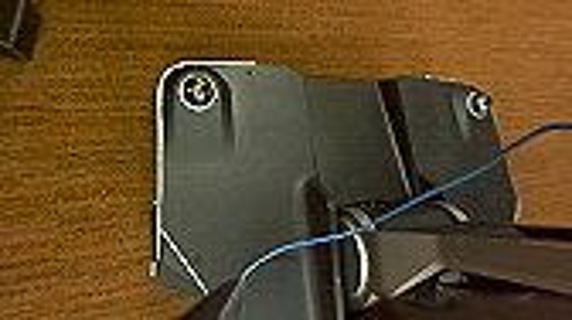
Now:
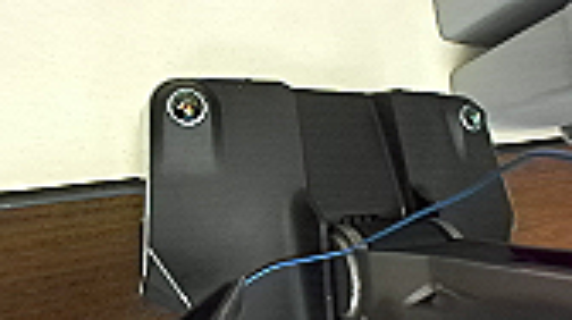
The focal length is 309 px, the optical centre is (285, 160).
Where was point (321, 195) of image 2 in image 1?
[329, 181]
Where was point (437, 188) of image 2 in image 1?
[442, 173]
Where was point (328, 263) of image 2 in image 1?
[337, 245]
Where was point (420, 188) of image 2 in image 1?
[426, 174]
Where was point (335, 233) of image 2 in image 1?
[344, 216]
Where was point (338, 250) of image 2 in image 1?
[348, 232]
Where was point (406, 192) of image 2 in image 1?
[413, 178]
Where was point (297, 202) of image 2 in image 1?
[307, 187]
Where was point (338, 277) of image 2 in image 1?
[347, 257]
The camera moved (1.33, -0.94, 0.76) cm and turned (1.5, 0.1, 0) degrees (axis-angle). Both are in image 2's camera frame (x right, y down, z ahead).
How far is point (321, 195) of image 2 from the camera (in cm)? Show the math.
Same point in image 1: (329, 181)
Lens distortion: small
With the camera's turn undone = (329, 181) rotated by (-1.5, -0.1, 0) degrees = (329, 189)
Shift in x = 329 - 321 = 8 px, too small to triangulate
Depth ≈ 50.0 cm
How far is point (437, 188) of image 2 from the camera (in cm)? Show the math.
Same point in image 1: (442, 173)
Lens distortion: small
With the camera's turn undone = (442, 173) rotated by (-1.5, -0.1, 0) degrees = (442, 181)
Shift in y = 181 - 188 = -7 px, too small to triangulate
Depth ≈ 54.6 cm
